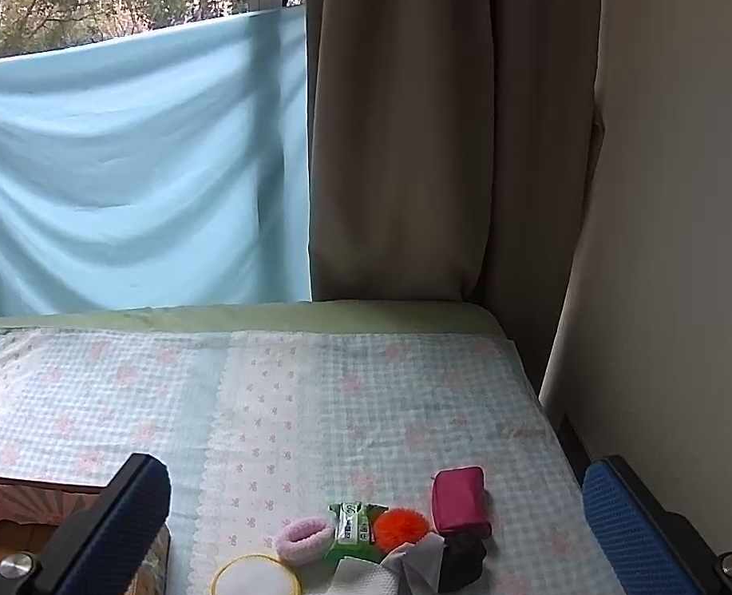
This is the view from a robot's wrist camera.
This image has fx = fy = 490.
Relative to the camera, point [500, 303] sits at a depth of 106.7 centimeters.
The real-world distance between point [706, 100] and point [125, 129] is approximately 118.6 centimeters.
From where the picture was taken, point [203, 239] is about 121.1 centimeters away.
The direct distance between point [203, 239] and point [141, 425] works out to 59.6 centimeters.
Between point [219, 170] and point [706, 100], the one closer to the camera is point [706, 100].
